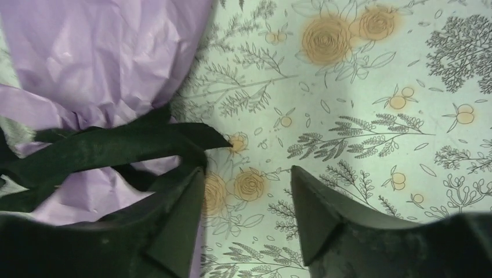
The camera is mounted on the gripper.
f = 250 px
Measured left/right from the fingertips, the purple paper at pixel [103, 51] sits 12 cm left.
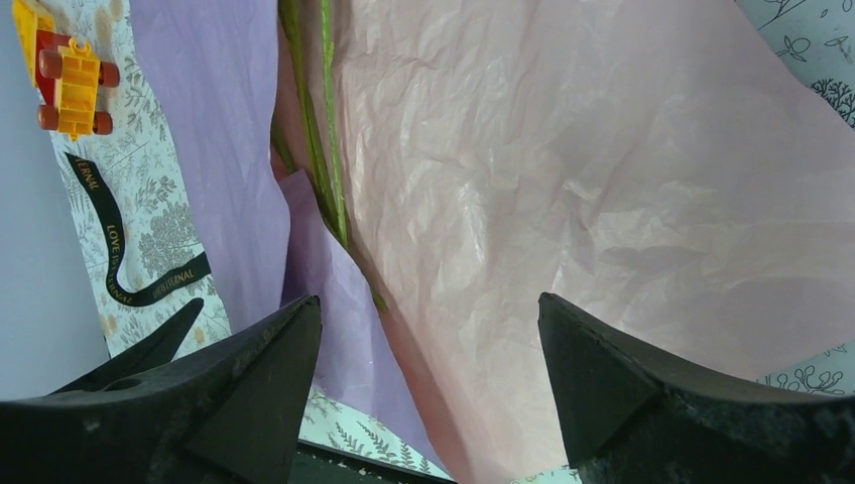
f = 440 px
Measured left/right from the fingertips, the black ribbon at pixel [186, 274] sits 27 cm left.
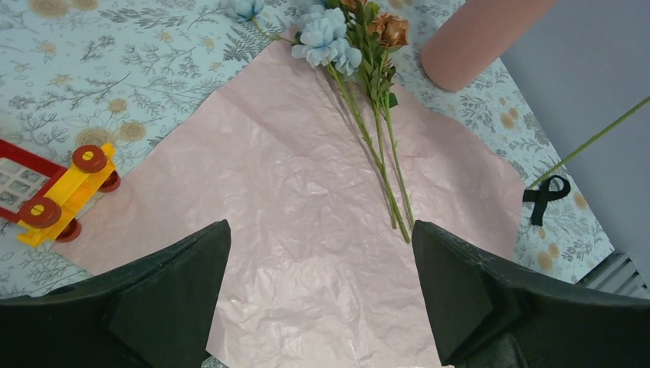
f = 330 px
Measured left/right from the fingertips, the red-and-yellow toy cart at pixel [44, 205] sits 25 cm left.
